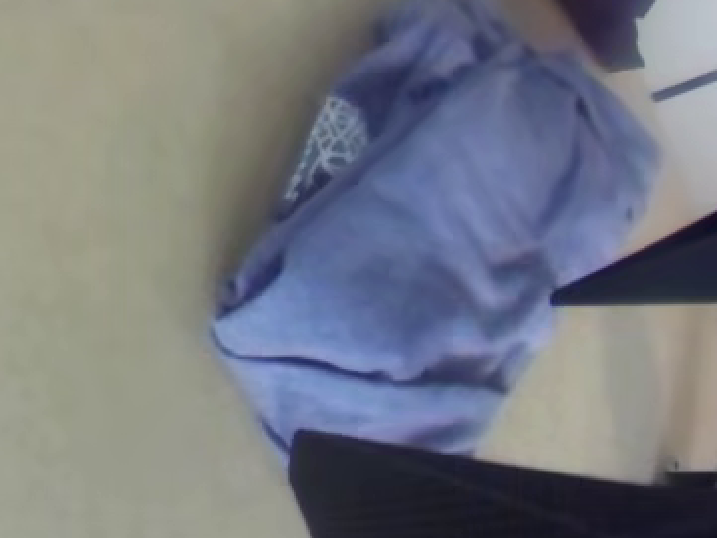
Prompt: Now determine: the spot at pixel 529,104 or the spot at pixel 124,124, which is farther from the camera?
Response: The spot at pixel 529,104

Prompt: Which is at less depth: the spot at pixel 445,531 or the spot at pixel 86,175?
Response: The spot at pixel 445,531

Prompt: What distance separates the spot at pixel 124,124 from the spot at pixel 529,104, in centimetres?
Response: Roughly 20.3 centimeters

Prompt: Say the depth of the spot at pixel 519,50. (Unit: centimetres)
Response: Roughly 36.1 centimeters

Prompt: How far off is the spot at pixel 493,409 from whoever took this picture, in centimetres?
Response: Roughly 29.2 centimeters

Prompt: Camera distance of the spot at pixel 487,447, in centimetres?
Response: Roughly 34.7 centimeters

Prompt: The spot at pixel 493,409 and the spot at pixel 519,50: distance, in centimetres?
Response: Roughly 19.0 centimeters

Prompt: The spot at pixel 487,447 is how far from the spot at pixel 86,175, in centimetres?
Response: Roughly 24.1 centimeters

